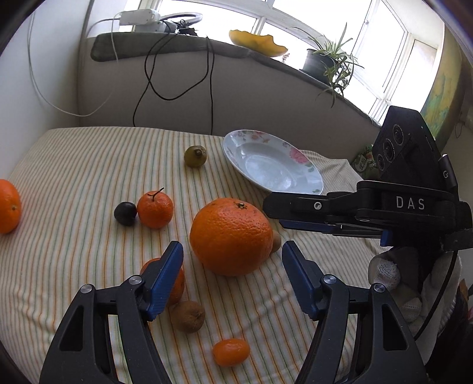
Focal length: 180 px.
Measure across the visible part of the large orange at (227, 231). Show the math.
Physical size ~ 6.6 cm
Endpoints: (206, 205), (256, 268)
Size in pixels = sqrt((256 - 206)**2 + (268 - 205)**2) = 80 px
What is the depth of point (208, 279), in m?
0.150
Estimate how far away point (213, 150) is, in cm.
30.1
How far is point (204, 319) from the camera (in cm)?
12.3
